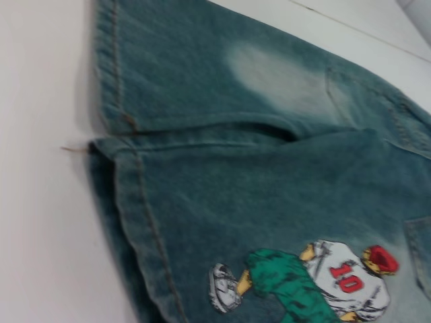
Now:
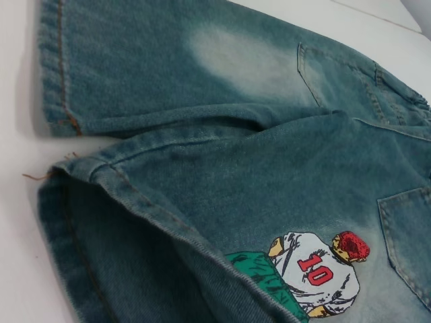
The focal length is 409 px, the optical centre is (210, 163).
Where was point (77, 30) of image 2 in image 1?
[128, 39]
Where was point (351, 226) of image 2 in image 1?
[380, 241]
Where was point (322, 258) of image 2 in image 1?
[354, 268]
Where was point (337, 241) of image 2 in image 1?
[368, 254]
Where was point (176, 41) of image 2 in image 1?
[216, 56]
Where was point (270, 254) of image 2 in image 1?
[302, 258]
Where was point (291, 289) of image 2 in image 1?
[324, 293]
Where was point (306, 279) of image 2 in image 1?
[337, 286]
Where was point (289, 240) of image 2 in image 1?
[321, 248]
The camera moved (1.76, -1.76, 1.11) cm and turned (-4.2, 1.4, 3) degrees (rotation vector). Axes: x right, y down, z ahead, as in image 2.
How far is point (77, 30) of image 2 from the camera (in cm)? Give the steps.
Match in image 1: (128, 39)
Lens distortion: small
With the camera's turn undone = (128, 39) rotated by (4.2, -1.4, -3) degrees = (108, 10)
Disparity in x = 108 − 77 = 31 px
Pixels from centre = 108 − 210 = -102 px
Depth = (focal length × move right − pixels from centre × move ahead) / disparity = (409 × 1.76 − (-102) × 1.11) / 31 = (719.84 − (-113.22)) / 31 = 833.06 / 31 = 26.9 cm
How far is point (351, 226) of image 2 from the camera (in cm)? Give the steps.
Match in image 1: (380, 241)
Lens distortion: small
With the camera's turn undone = (380, 241) rotated by (4.2, -1.4, -3) degrees = (370, 201)
Disparity in y = 201 − 226 = -25 px
Pixels from centre = 201 − 163 = 38 px
Depth = (focal length × move down − pixels from centre × move ahead) / disparity = (409 × (-1.76) − 38 × 1.11) / (-25) = (-719.84 − 42.18) / (-25) = -762.02 / (-25) = 30.5 cm
